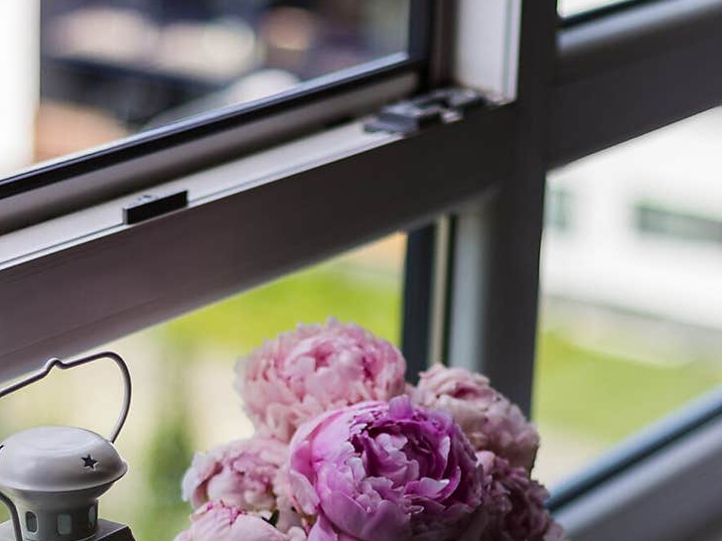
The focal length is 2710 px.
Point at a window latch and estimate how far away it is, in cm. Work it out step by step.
Position in the image: (429, 110)
Endpoints: (364, 125), (500, 99)
Span in the image = sqrt((500 - 364)**2 + (125 - 99)**2) = 138 px
Real span ~ 8.5 cm
Distance from the camera = focal length * real span / span in the image = 2710 * 8.5 / 138 = 166.9 cm
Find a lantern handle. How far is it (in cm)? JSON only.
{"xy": [21, 387], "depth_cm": 133.7}
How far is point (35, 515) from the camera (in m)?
1.31
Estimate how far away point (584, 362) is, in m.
2.08
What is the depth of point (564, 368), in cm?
205.2
